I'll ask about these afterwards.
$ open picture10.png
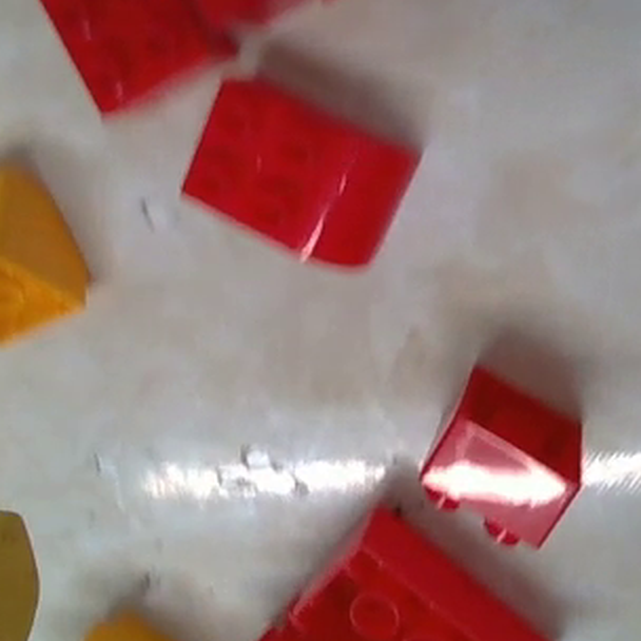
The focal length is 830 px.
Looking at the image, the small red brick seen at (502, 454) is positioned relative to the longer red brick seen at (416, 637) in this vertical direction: up.
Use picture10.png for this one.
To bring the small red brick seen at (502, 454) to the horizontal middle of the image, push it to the left.
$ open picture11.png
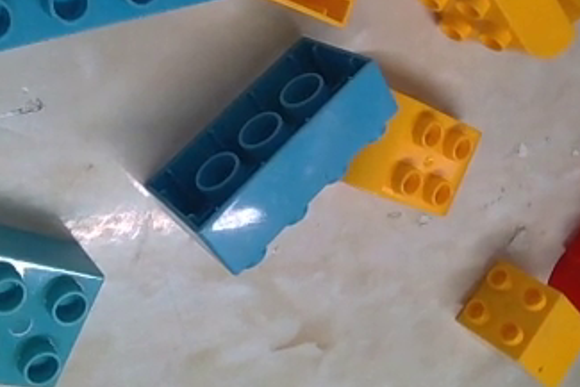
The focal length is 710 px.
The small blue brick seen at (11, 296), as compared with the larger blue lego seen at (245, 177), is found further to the left in the image.
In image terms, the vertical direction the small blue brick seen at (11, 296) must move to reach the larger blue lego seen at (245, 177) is up.
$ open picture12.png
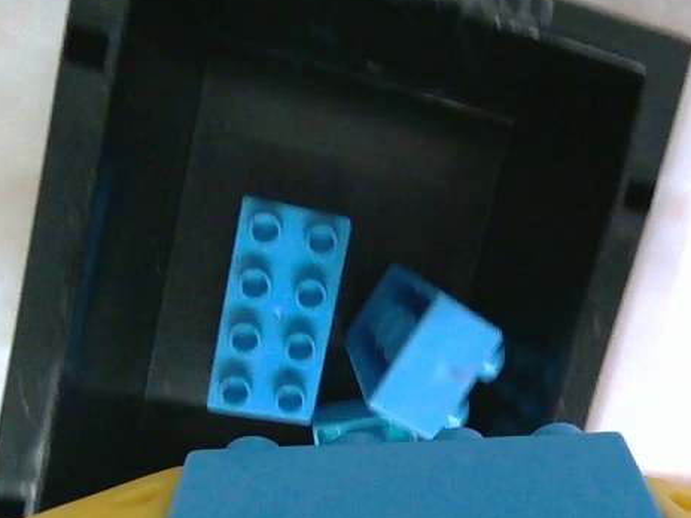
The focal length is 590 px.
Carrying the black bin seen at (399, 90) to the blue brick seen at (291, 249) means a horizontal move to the left in the frame.
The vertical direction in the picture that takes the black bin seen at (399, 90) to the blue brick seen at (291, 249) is down.
